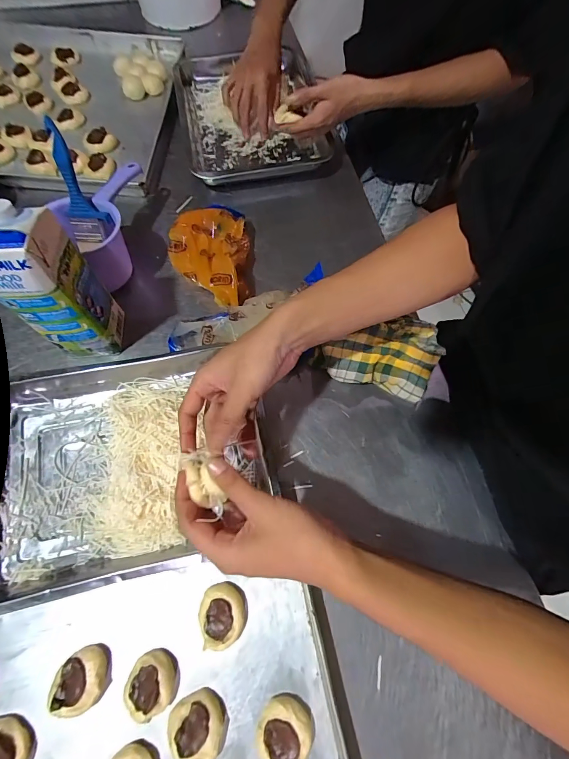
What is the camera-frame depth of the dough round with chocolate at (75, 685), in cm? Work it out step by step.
Opposite edges: (105, 644), (59, 717)
True span parallel to the image plane ~ 8.6 cm
Span in pixels = sqrt((105 - 59)**2 + (717 - 644)**2) = 86 px
Focal length ~ 340 px
Distance from the camera = focal length * true span / span in pixels = 340 * 8.6 / 86 = 34.0 cm
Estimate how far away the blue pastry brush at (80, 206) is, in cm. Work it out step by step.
Opposite edges: (44, 118), (112, 232)
True span parallel to the image plane ~ 18.0 cm
Span in pixels = sqrt((112 - 44)**2 + (232 - 118)**2) = 133 px
Distance from the camera = focal length * true span / span in pixels = 340 * 18.0 / 133 = 46.0 cm
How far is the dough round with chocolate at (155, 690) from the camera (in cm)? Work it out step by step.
Opposite edges: (169, 651), (134, 720)
True span parallel to the image plane ~ 7.8 cm
Span in pixels = sqrt((169 - 134)**2 + (720 - 651)**2) = 77 px
Distance from the camera = focal length * true span / span in pixels = 340 * 7.8 / 77 = 34.4 cm
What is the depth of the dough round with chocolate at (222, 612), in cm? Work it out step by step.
Opposite edges: (222, 582), (222, 650)
True span parallel to the image plane ~ 7.4 cm
Span in pixels = 650 - 582 = 68 px
Distance from the camera = focal length * true span / span in pixels = 340 * 7.4 / 68 = 37.0 cm
